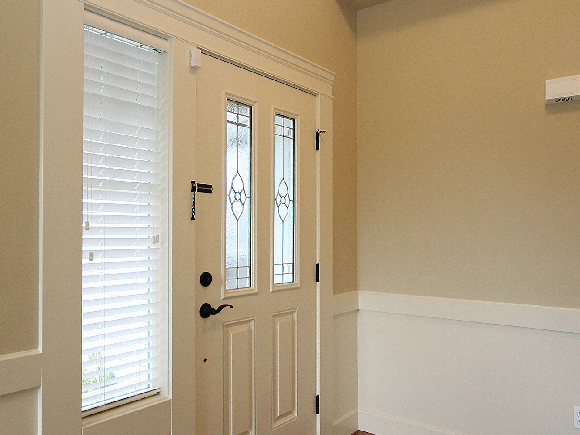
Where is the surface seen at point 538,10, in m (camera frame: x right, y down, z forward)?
(1.36, -1.13, 2.86)

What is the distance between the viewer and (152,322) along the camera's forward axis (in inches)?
86.0

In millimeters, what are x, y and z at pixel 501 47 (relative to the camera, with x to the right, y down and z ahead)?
(1202, -962, 2966)

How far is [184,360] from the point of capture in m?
2.24

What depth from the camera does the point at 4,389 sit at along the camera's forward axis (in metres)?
1.65

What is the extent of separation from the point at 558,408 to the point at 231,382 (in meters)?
1.72

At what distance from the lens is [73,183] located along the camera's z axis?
72.7 inches

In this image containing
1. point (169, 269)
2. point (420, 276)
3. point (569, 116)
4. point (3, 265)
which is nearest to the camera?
point (3, 265)

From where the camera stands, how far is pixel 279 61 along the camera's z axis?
2837 millimetres

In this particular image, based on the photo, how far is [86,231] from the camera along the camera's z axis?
193cm

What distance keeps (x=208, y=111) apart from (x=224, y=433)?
1524mm

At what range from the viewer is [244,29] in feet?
8.59

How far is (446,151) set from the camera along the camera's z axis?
3140mm

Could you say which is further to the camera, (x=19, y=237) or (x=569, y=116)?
(x=569, y=116)

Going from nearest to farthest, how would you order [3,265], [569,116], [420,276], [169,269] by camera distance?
[3,265]
[169,269]
[569,116]
[420,276]

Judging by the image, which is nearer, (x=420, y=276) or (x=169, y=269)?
(x=169, y=269)

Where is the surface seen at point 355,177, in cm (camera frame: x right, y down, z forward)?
(44, -27, 349)

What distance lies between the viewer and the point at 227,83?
2.52 m

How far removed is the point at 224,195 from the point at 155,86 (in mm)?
585

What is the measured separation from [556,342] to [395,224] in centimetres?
112

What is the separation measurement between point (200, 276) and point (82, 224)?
0.64 m

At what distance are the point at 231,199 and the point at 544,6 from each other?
200 cm
